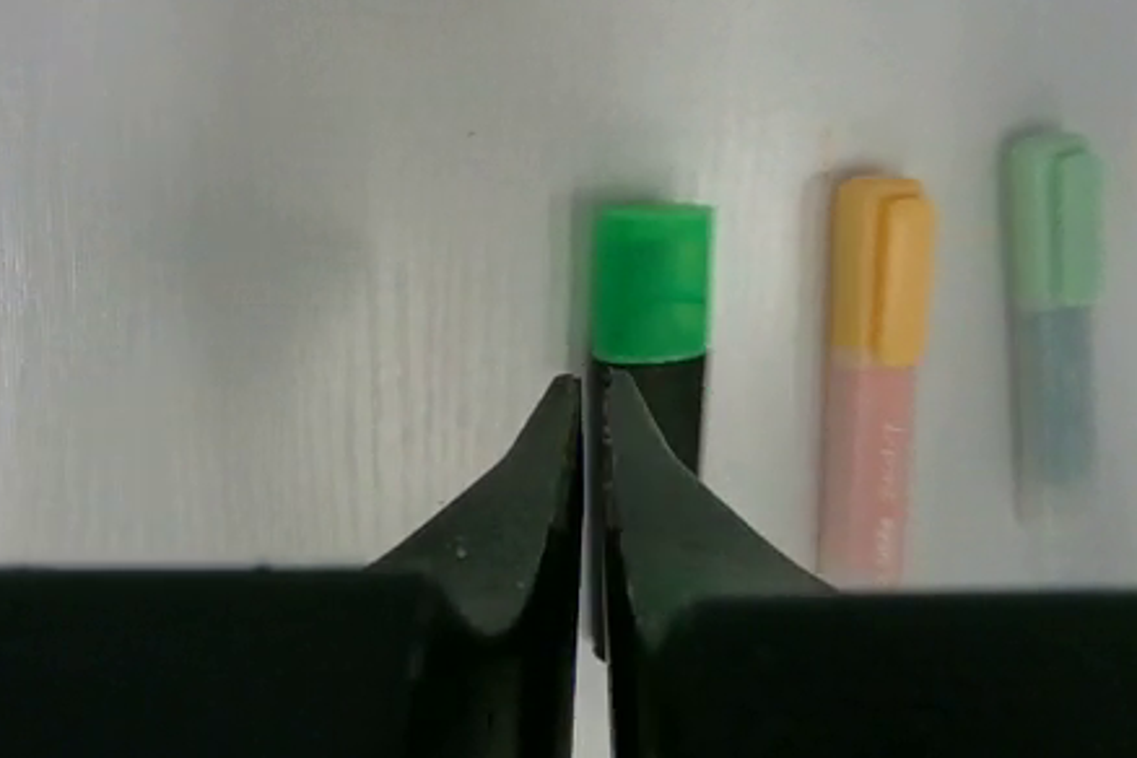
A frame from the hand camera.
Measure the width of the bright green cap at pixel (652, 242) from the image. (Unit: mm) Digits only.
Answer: 25
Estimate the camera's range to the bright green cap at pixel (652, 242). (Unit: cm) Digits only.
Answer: 21.5
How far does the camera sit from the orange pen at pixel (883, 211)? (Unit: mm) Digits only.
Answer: 240
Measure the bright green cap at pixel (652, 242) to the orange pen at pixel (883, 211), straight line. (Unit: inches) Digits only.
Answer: 2.4
